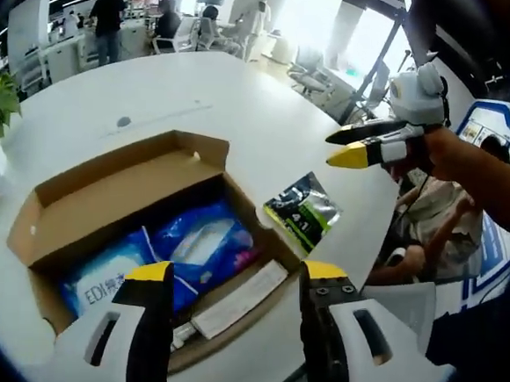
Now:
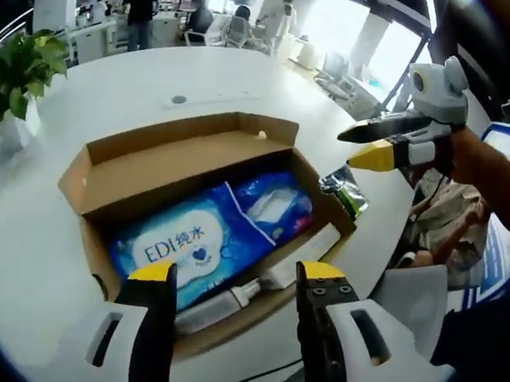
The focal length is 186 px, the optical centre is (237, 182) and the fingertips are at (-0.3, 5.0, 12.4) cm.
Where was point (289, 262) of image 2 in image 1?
[219, 309]
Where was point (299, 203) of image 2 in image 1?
[234, 238]
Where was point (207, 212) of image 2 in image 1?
[129, 258]
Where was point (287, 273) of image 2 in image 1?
[214, 322]
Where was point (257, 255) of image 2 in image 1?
[179, 305]
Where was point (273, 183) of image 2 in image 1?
[201, 219]
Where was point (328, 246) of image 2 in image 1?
[270, 287]
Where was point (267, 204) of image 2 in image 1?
[197, 242]
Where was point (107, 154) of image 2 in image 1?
[55, 194]
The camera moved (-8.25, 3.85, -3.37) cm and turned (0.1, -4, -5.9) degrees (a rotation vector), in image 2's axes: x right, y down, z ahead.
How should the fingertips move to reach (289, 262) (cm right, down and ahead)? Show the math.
Match in image 1: (219, 309)
Lens distortion: too large to triangulate
Estimated depth: about 18.7 cm
Right of the camera: about 5.8 cm
Down from the camera: about 8.9 cm
From the fingertips = (right, down, depth) - fingertips = (5.8, 8.9, 18.7) - (-0.3, 5.0, 12.4) = (6.1, 3.9, 6.3) cm
Between the fingers? no
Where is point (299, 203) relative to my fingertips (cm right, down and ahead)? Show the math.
Match in image 1: (234, 238)
Lens distortion: small
Without the rotation = (234, 238) rotated by (-0.1, 4, 5.9) degrees = (241, 238)
Shift in x = 241 - 299 = -58 px
Pixels from centre = 241 - 237 = 4 px
Depth = (focal length * move right - pixels from centre * move ahead) / shift = (186 * (-8.25) - 4 * (-3.37)) / (-58) = (-1534.5 - (-13.48)) / (-58) = -1521.02 / (-58) = 26.2 cm
Right of the camera: about 9.1 cm
Down from the camera: about 3.1 cm
From the fingertips = (right, down, depth) - fingertips = (9.1, 3.1, 26.2) - (-0.3, 5.0, 12.4) = (9.4, -1.9, 13.8) cm
Between the fingers? no
